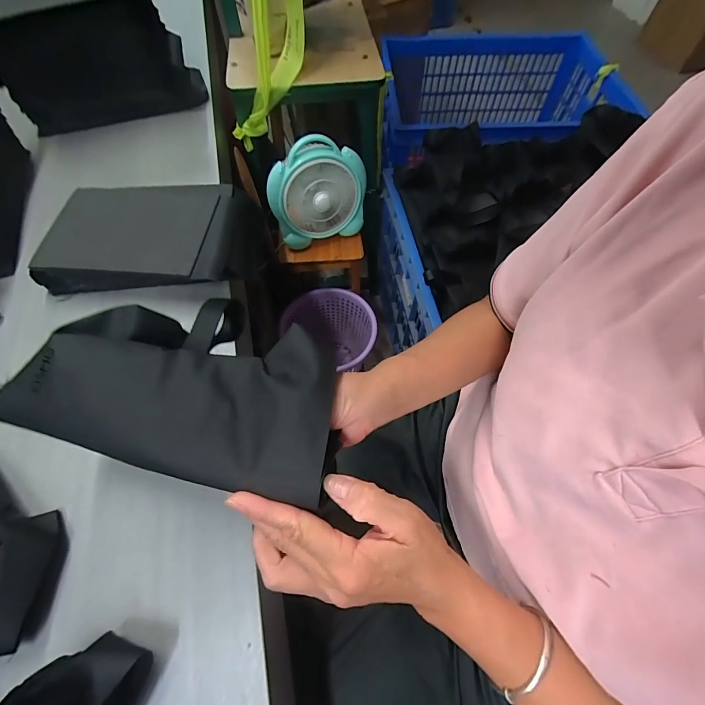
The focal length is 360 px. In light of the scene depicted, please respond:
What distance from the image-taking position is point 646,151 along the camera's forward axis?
20.6 cm

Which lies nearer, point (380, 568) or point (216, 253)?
point (380, 568)

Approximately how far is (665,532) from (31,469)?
1.811 ft

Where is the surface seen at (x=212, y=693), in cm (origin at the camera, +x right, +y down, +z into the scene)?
(-11.8, 28.9, 30.2)

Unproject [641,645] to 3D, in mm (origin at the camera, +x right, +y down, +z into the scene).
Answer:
(157, 159, 194)

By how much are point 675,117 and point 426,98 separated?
1.64 meters

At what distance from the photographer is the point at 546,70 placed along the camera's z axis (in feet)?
4.81

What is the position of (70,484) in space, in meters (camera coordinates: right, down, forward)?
(-0.302, 0.142, 0.381)

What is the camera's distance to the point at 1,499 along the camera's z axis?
0.36 meters

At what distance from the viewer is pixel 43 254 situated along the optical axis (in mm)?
467

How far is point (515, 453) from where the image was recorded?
0.29 meters

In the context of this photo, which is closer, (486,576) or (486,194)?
(486,576)

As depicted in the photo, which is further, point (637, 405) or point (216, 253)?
point (216, 253)

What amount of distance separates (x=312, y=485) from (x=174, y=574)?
0.23 meters

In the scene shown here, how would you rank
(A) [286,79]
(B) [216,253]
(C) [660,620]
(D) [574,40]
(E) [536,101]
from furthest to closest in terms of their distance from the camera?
(E) [536,101]
(D) [574,40]
(A) [286,79]
(B) [216,253]
(C) [660,620]

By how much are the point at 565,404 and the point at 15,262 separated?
726 millimetres

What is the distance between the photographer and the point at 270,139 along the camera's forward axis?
4.606ft

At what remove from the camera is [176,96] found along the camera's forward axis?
2.239 ft

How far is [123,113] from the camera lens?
0.63m

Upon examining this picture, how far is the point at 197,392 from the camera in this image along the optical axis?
0.28m

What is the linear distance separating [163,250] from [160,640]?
16.57 inches

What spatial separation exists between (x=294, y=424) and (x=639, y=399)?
206 mm

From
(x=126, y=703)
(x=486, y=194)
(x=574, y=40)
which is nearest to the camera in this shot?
(x=126, y=703)
